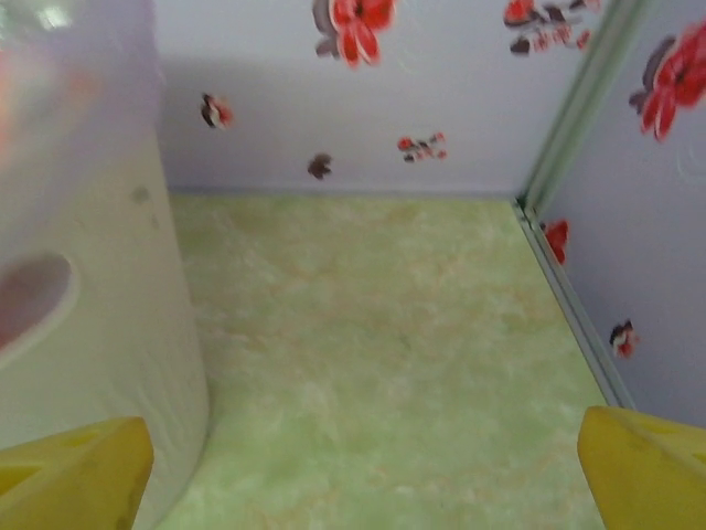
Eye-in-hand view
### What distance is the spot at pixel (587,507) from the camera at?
13.5 inches

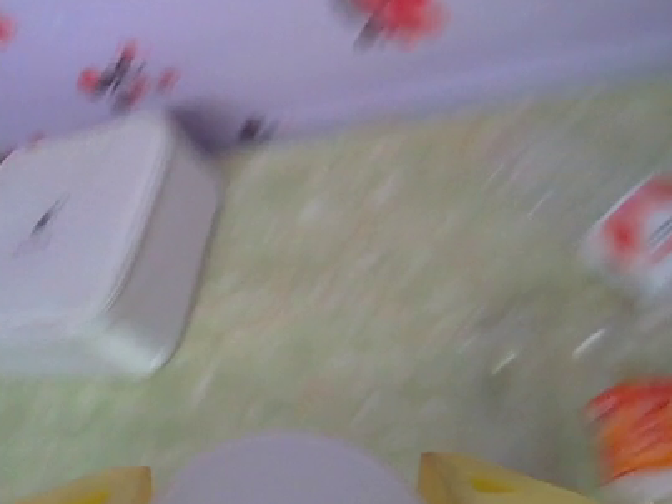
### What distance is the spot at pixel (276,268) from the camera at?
21.7 inches

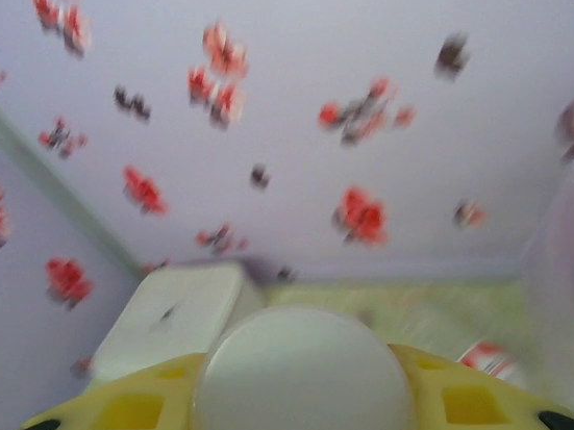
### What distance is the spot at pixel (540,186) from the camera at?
19.8 inches

